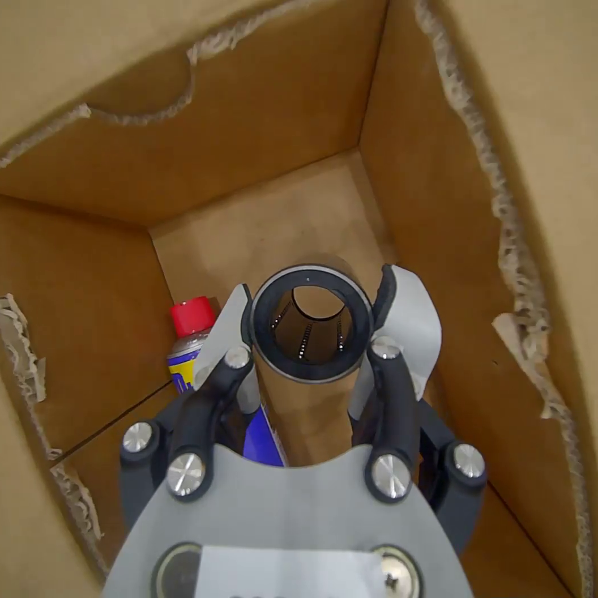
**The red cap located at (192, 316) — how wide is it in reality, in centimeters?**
3.2

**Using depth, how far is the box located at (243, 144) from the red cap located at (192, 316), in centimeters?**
13.3

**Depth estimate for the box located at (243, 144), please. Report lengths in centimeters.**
17.7

